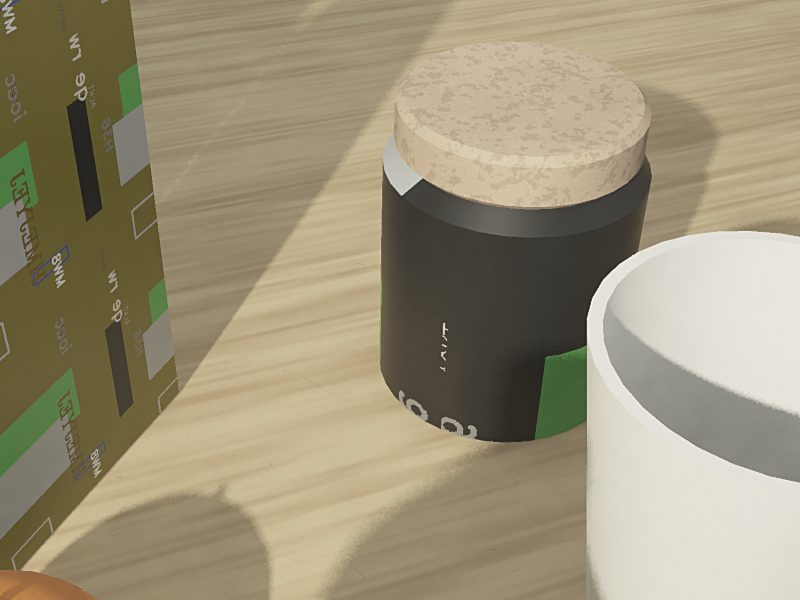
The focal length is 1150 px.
Seen from the camera, pixel 490,396 lies further off than pixel 781,401 by about 4.9 cm.
Seen from the camera, of the jar at 505,232 and pixel 327,81 the further one is pixel 327,81.
The additional distance from the camera to pixel 133,261, beyond pixel 702,522, is 9.8 cm.
distance from pixel 73,22 to the jar at 505,232 is roughly 11.1 cm
In this image, the depth of pixel 73,22 is roughly 25.3 cm.
